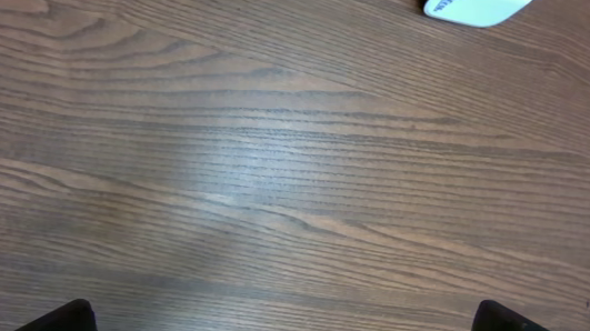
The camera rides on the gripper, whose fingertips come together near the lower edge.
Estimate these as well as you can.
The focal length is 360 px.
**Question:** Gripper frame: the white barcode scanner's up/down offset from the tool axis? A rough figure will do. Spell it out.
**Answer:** seventy-nine millimetres up

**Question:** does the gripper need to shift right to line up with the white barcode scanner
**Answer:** yes

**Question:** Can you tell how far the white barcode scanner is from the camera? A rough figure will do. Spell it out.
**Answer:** three hundred twenty-eight millimetres

